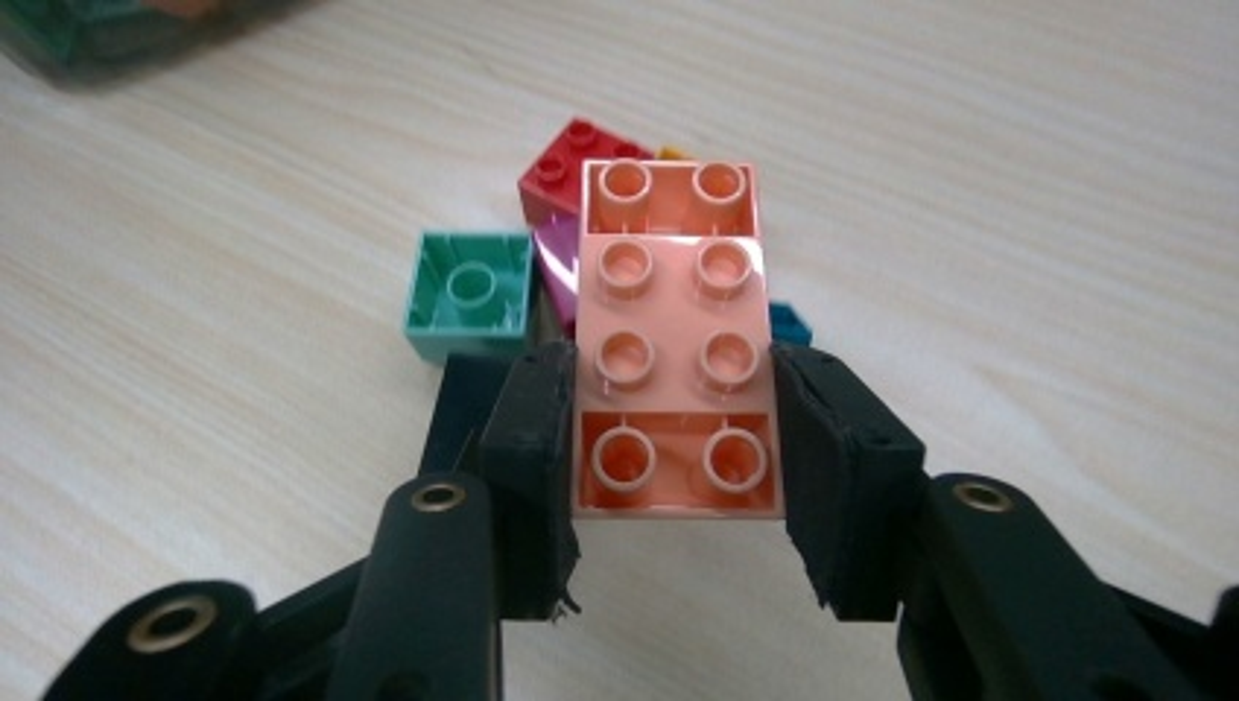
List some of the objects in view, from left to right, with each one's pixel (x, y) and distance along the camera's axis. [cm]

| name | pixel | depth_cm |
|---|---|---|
| green toy brick | [471, 293] | 17.7 |
| red toy brick | [550, 188] | 18.6 |
| purple toy brick | [556, 240] | 16.3 |
| blue toy brick | [787, 325] | 17.1 |

